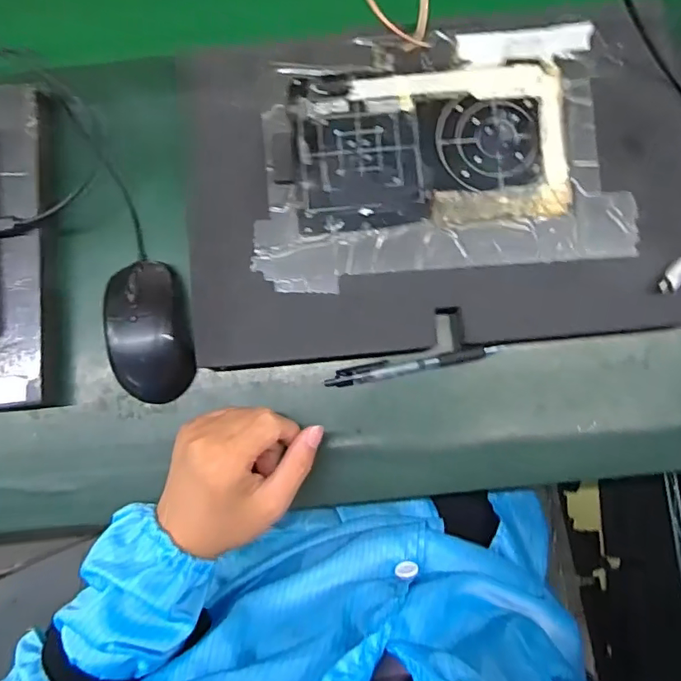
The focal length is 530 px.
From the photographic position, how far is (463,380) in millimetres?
422

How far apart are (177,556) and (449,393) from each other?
23.0cm

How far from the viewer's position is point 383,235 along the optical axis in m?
0.41

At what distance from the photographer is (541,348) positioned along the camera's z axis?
0.42 meters

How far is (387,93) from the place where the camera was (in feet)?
1.39

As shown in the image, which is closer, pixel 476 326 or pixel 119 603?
pixel 119 603

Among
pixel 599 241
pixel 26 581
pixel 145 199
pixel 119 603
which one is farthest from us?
pixel 26 581

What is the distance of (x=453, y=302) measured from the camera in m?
0.41

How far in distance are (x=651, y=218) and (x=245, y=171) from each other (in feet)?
1.03

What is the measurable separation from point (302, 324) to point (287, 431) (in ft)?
0.28

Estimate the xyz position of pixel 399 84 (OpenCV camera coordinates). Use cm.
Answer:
(4.7, -20.2, 42.3)

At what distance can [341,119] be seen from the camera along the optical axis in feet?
1.38

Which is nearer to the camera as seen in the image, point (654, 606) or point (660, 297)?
point (660, 297)

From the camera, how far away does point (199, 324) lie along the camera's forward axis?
1.336 feet

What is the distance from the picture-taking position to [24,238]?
0.41 meters

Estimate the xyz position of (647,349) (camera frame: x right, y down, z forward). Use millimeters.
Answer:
(241, 7, 420)

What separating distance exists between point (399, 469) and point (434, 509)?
0.524ft

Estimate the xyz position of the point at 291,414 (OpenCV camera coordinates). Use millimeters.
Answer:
(-39, 59, 428)

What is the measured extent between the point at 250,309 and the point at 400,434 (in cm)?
15.4

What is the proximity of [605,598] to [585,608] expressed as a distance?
36 mm

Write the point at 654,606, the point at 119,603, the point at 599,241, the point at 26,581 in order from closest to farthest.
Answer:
the point at 119,603 < the point at 599,241 < the point at 26,581 < the point at 654,606

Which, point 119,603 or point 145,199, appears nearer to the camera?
point 119,603

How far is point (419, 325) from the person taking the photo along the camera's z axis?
409 mm
